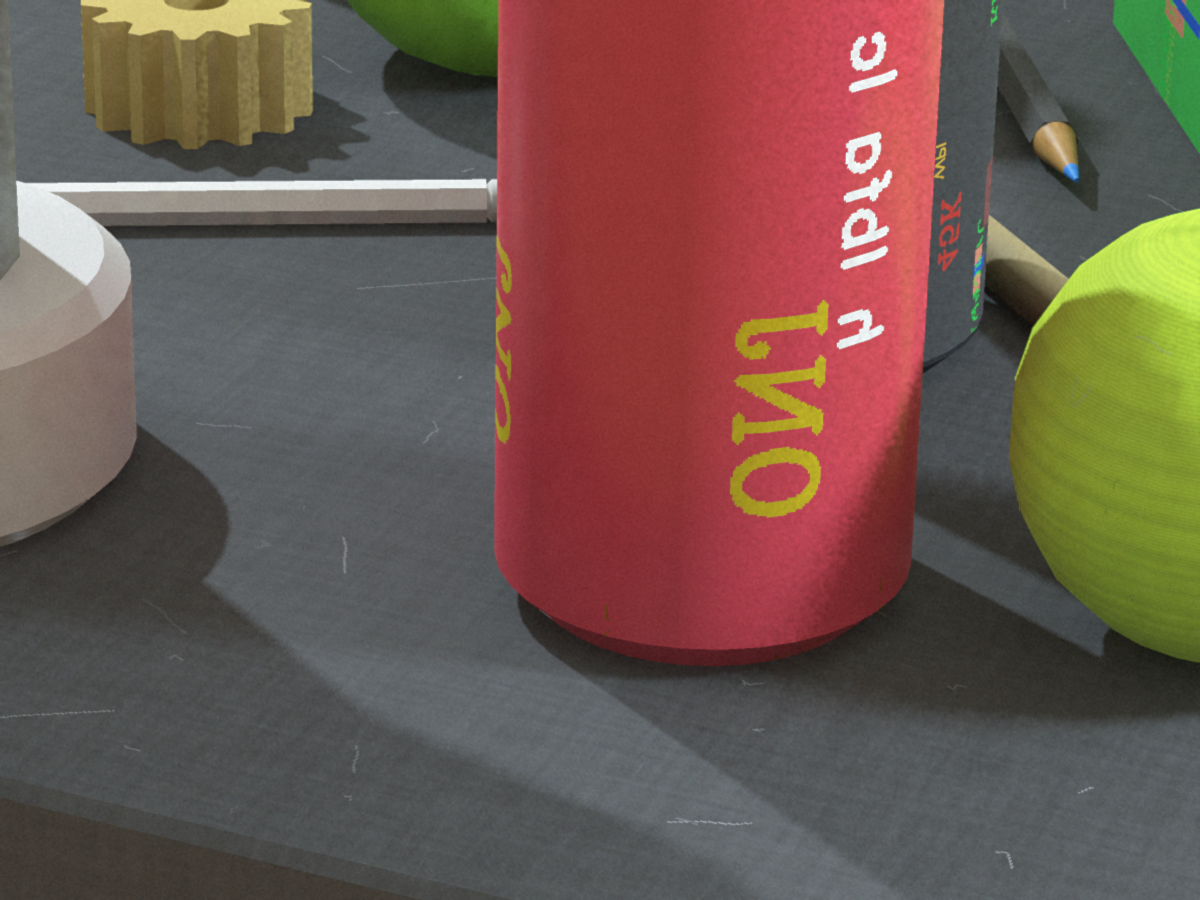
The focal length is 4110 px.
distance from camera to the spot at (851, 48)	54.8 cm
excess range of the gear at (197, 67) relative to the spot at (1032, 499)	17.8 cm
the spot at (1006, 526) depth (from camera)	63.2 cm
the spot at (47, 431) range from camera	61.3 cm
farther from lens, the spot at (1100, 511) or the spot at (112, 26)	the spot at (112, 26)
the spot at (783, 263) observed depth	55.8 cm
